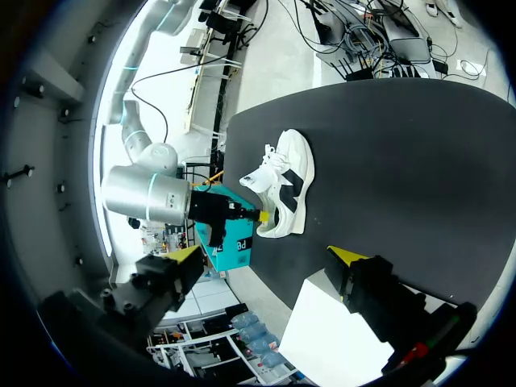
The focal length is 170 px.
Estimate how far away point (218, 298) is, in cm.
268.4
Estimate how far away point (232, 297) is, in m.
2.773
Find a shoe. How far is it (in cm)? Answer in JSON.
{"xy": [282, 181], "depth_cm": 39.9}
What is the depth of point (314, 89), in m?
0.397
